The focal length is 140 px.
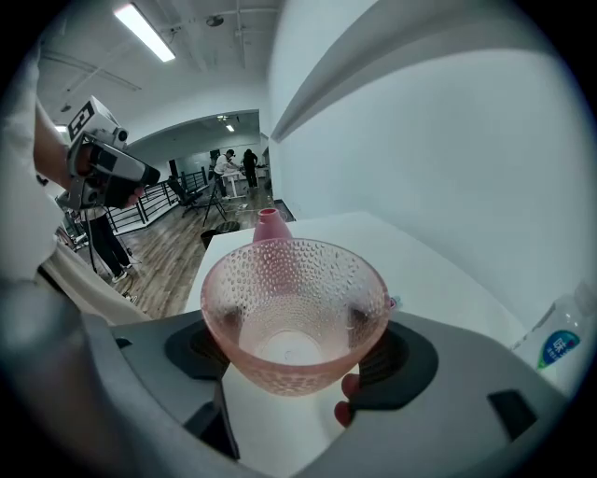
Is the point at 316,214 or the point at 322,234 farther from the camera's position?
the point at 316,214

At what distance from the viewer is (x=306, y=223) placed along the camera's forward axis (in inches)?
19.19

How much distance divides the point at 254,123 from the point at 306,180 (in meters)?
4.133

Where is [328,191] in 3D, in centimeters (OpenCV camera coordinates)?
(25.2, -32.7, 99.8)

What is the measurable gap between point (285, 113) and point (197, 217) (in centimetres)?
282.1

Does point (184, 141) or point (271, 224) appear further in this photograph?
point (184, 141)

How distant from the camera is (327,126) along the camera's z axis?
81.1 cm

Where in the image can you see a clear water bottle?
[560,342]

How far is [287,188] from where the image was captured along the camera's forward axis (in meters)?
2.477

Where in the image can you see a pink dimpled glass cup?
(294, 307)

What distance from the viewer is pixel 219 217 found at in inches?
108.08

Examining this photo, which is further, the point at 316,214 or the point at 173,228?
the point at 173,228

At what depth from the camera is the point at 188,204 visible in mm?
3000

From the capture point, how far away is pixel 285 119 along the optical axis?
1443 millimetres

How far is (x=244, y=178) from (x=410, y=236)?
18.097 ft

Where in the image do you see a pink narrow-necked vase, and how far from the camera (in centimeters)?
(270, 224), 17.4 centimeters

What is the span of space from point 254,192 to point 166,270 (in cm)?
360.3

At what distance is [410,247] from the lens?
32.1cm

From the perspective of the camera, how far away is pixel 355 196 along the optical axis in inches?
27.66

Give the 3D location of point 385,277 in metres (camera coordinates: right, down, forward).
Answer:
(0.182, 0.082, 0.249)
